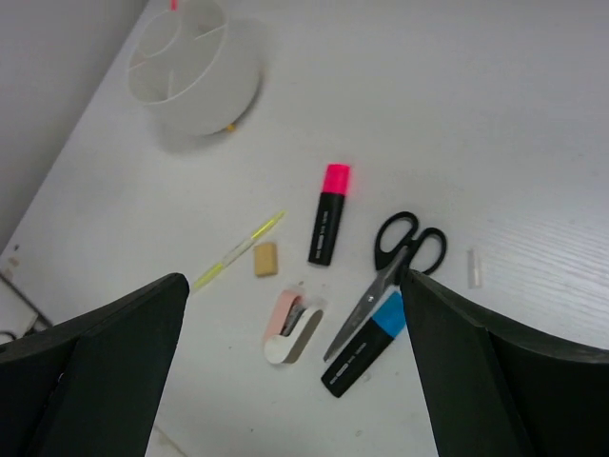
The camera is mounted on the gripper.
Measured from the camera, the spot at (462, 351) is 9 centimeters away.
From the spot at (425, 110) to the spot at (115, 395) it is 37 centimeters.
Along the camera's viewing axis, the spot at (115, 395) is 9 centimeters out.
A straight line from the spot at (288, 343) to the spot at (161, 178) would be 31 centimeters long.
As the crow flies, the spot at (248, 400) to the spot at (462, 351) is 32 centimeters.
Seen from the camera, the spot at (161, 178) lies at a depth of 52 centimeters.
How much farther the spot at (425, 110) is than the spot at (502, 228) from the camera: 6 centimeters.
